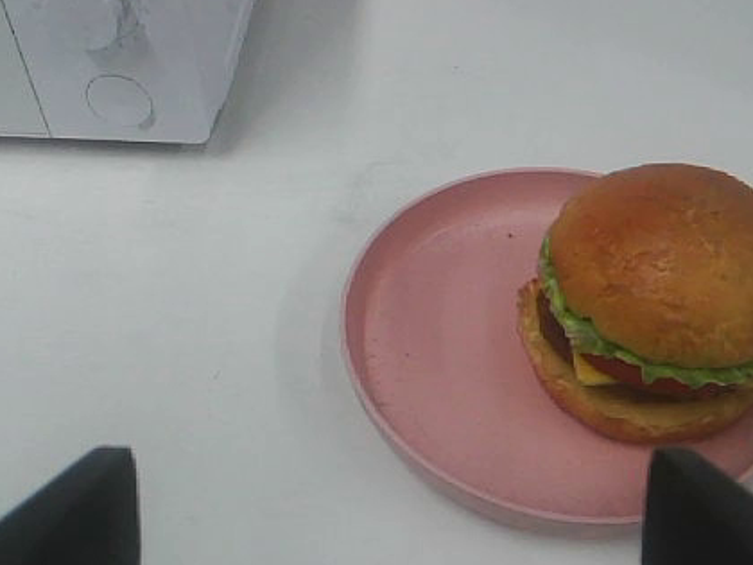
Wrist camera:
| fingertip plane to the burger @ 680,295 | 22.4 centimetres |
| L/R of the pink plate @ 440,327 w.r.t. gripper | right |
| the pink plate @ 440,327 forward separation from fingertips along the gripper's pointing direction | 30.7 centimetres |
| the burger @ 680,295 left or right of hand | right |
